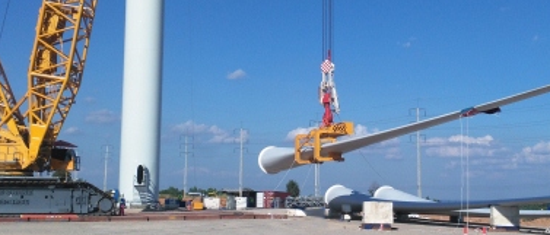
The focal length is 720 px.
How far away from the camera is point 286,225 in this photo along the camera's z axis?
2733cm

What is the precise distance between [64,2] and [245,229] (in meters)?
15.8

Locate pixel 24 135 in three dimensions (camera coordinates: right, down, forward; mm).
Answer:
(-11258, 784, 33077)

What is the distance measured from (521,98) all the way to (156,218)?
14909 millimetres

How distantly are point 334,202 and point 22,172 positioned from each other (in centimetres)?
1387

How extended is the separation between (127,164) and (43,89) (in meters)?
8.41

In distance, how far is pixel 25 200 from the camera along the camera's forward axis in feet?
95.0

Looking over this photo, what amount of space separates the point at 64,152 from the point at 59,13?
21.2ft

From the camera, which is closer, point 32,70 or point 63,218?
point 63,218

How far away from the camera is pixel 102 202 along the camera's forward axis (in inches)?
1178

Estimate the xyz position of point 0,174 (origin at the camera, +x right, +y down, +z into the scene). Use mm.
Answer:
(-11306, 2348, 30471)

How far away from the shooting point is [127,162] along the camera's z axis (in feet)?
134

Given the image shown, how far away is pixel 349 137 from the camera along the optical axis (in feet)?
98.2

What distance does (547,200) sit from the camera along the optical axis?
81.4 ft

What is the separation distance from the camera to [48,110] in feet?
110

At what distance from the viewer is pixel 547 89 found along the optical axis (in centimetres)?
2144

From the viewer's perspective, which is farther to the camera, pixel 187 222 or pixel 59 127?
pixel 59 127

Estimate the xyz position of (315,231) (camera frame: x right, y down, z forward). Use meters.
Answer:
(1.38, 3.82, 24.11)

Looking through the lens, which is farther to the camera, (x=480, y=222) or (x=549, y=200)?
(x=480, y=222)

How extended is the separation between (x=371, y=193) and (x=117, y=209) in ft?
45.5

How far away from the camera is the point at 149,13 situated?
40.5 meters
